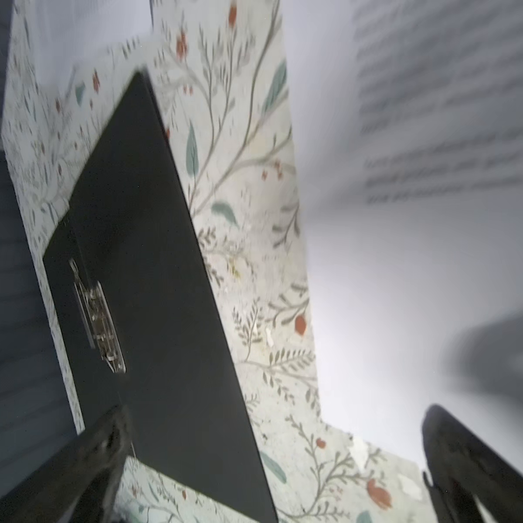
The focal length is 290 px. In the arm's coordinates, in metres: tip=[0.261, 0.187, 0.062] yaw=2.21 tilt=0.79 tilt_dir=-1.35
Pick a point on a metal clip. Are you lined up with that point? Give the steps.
Metal clip: pixel (93, 309)
Where the gripper would land if lowered vertically: (354, 357)
Offset right in the image ~ -0.323 m
Offset up in the image ~ -0.053 m, ignoring height (the point only appears above the landing spot because of the viewpoint)
Image right, in the arm's axes = (cos(yaw), sin(yaw)) = (cos(2.21), sin(2.21)) = (-0.597, 0.803)
Image up, in the arm's axes = (-sin(yaw), cos(yaw)) = (-0.803, -0.597)
Move = offset right * image right + offset up * image up = -0.323 * (-0.597, 0.803) + (-0.053) * (-0.803, -0.597) = (0.235, -0.228) m
Goal = tip + move = (0.261, 0.187) + (0.235, -0.228) = (0.496, -0.041) m
Distance to move = sqrt(0.235**2 + (-0.228)**2) = 0.327 m
Lined up (within 0.02 m)? 0.327 >= 0.02, so no
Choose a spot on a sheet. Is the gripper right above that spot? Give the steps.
Sheet: pixel (503, 131)
Where the gripper would land if lowered vertically: (354, 357)
Offset right in the image ~ 0.045 m
Offset up in the image ~ 0.085 m
Image right, in the arm's axes = (cos(yaw), sin(yaw)) = (cos(2.21), sin(2.21)) = (-0.597, 0.803)
Image up, in the arm's axes = (-sin(yaw), cos(yaw)) = (-0.803, -0.597)
Move = offset right * image right + offset up * image up = 0.045 * (-0.597, 0.803) + 0.085 * (-0.803, -0.597) = (-0.095, -0.015) m
Goal = tip + move = (0.261, 0.187) + (-0.095, -0.015) = (0.166, 0.172) m
Distance to move = sqrt((-0.095)**2 + (-0.015)**2) = 0.096 m
Lined up (within 0.02 m)? 0.096 >= 0.02, so no
